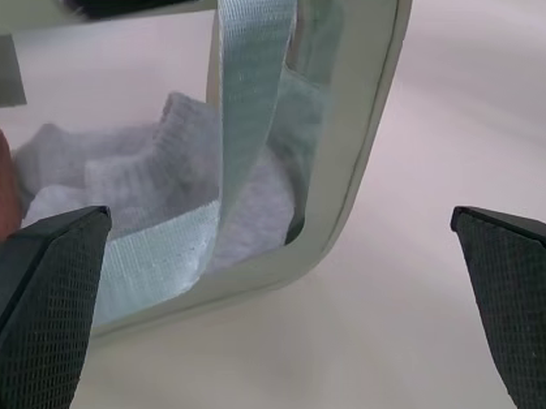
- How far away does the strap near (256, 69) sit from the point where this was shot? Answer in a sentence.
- The depth is 13.1cm.
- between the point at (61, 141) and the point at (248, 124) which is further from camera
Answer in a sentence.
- It's the point at (61, 141).
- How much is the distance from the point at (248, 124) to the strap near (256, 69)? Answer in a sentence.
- I get 1.6cm.
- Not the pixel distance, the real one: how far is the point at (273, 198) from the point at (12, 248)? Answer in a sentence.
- The distance is about 13.1cm.
